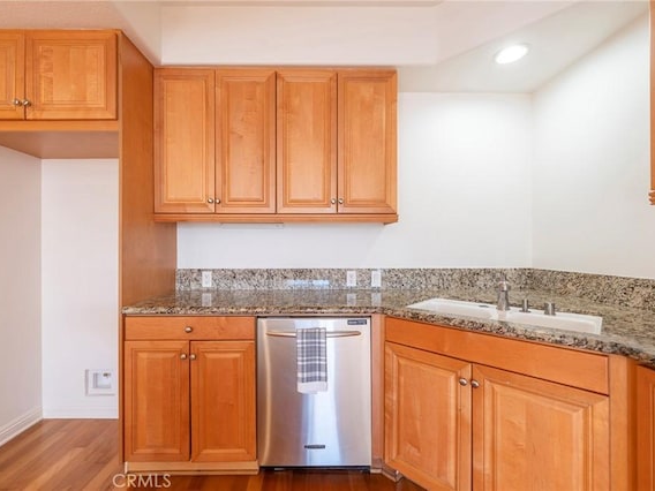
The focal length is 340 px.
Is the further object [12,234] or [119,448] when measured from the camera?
[12,234]

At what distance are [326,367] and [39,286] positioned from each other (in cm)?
206

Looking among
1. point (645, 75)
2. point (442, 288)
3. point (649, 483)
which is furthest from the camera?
point (442, 288)

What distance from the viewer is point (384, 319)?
179 centimetres

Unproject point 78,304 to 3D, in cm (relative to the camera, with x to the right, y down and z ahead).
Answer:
(-172, 41, 234)

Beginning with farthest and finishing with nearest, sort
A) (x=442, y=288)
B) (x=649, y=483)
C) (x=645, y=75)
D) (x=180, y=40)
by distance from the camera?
1. (x=442, y=288)
2. (x=180, y=40)
3. (x=645, y=75)
4. (x=649, y=483)

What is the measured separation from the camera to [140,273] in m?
1.91

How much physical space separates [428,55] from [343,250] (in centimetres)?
131

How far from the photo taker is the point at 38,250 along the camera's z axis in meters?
2.30

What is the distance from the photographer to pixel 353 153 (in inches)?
82.3

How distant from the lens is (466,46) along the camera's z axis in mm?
1909

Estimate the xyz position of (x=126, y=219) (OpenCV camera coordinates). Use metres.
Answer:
(-1.05, -0.14, 1.77)

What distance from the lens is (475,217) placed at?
2468 mm

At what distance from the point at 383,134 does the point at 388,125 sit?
6cm

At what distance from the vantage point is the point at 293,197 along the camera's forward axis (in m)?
2.09

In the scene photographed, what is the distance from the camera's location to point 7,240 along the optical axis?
2088 millimetres

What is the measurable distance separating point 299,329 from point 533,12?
190 cm

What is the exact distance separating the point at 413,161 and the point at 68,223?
243 centimetres

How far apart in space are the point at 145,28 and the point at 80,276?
1.64 m

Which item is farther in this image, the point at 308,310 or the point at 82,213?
the point at 82,213

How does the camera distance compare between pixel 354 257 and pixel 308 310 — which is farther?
pixel 354 257

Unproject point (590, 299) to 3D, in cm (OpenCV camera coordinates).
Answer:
(146, 30, 194)

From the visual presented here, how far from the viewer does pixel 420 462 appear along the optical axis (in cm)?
164
